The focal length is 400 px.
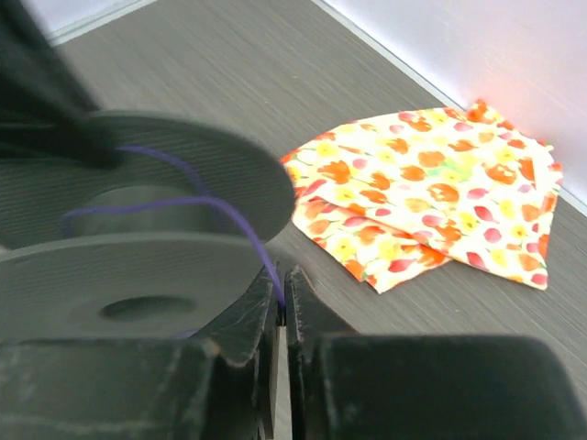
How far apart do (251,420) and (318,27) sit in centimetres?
73.0

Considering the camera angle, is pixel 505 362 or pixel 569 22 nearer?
pixel 505 362

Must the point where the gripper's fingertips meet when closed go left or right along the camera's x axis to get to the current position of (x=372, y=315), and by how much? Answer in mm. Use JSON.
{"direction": "right", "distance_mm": 100}

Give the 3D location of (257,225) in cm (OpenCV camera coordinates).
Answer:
(-2.4, 0.4, 26.7)

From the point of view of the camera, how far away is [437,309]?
492mm

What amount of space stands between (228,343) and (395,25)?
0.71m

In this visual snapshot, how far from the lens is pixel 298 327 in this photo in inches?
3.38

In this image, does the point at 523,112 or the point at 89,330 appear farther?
the point at 523,112

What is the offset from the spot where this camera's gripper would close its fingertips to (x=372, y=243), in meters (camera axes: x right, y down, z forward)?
(0.100, 0.008, 0.332)

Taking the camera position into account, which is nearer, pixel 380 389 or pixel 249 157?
pixel 380 389

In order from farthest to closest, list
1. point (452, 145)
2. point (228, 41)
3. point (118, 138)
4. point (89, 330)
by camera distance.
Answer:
point (228, 41) → point (452, 145) → point (89, 330) → point (118, 138)

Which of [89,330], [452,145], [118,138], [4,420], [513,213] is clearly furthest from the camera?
[452,145]

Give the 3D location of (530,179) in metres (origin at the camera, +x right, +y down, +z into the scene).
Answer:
(0.324, -0.056, 0.542)

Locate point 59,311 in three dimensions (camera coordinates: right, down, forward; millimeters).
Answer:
(-114, 44, 189)

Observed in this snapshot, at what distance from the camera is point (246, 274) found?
205 mm

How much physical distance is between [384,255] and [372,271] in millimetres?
25

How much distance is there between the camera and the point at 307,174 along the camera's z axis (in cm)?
52.8

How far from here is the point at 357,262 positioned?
18.72 inches

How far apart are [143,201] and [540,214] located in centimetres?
53.4

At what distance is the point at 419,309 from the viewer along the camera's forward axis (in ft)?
1.61

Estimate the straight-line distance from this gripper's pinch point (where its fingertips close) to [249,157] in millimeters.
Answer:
91

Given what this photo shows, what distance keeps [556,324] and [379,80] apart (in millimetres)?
437

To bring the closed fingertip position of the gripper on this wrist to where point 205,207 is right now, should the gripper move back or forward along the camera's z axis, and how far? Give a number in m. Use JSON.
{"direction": "forward", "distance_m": 0.076}

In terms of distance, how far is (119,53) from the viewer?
606 millimetres

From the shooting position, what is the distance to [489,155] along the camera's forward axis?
55.9 cm

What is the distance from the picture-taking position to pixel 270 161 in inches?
8.97

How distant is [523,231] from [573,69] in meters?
0.22
